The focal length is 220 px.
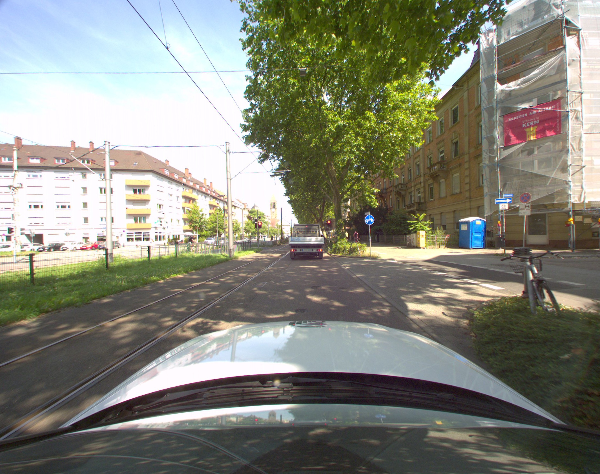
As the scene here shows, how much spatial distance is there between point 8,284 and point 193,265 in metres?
5.66

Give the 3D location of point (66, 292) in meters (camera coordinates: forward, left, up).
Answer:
(6.11, 6.46, -1.52)

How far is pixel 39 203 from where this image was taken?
42.0 m

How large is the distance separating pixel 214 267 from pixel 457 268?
10.6 meters

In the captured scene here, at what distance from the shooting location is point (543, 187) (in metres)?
13.9

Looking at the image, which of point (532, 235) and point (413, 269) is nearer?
point (413, 269)

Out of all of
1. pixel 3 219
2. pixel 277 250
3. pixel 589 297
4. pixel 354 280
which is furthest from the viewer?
pixel 3 219

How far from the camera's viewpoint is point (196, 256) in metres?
15.5

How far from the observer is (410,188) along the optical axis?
32041mm

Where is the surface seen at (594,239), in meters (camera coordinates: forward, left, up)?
(14.51, -18.74, -0.27)

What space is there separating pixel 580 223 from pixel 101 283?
83.1 ft

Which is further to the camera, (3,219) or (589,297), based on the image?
(3,219)

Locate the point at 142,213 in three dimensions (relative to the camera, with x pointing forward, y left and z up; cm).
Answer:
(4478, 3225, 439)

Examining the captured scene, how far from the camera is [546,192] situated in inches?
611

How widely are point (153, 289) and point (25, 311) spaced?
96.2 inches

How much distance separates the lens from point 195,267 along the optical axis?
10.3m

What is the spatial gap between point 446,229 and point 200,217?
42.2 m

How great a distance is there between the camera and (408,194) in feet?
108

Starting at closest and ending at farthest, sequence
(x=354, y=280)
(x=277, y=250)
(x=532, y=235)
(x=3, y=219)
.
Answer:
(x=354, y=280), (x=532, y=235), (x=277, y=250), (x=3, y=219)

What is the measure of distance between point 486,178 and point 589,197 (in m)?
5.91

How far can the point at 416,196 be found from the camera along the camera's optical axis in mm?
30313

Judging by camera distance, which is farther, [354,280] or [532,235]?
[532,235]

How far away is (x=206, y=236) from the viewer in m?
59.5
